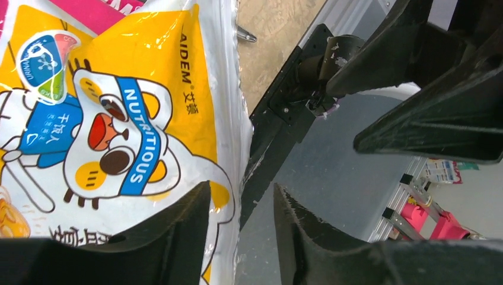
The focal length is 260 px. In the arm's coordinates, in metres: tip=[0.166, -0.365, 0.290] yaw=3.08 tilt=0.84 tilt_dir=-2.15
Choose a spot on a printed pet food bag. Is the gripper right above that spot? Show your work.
Printed pet food bag: pixel (126, 126)
Spot straight below the gripper: (209, 167)
Offset right in the image ~ -0.053 m
Offset up in the image ~ 0.030 m
Image right, in the arm's axes = (cos(yaw), sin(yaw)) = (cos(3.08), sin(3.08)) = (-0.998, 0.062)
Image up, in the arm's axes = (-sin(yaw), cos(yaw)) = (-0.062, -0.998)
Move = offset right * image right + offset up * image up = -0.053 * (-0.998, 0.062) + 0.030 * (-0.062, -0.998) = (0.051, -0.033) m
Target = tip + move = (0.166, -0.365) + (0.051, -0.033) = (0.217, -0.398) m
Length of the move = sqrt(0.051**2 + (-0.033)**2) = 0.061 m
Lined up (within 0.02 m)? 0.061 >= 0.02, so no
